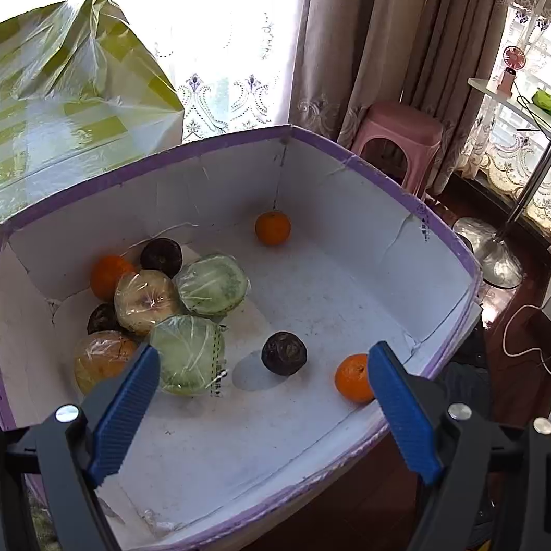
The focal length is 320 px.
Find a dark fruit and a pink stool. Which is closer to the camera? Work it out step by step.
Dark fruit: at (284, 351), depth ≈ 25.1 cm
Pink stool: at (415, 132), depth ≈ 94.8 cm
Comparison: 25.1 < 94.8
Closer: dark fruit
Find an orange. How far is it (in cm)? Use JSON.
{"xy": [351, 374], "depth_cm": 23.6}
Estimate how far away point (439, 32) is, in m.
0.943
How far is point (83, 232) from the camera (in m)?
0.248
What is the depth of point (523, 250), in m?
1.305
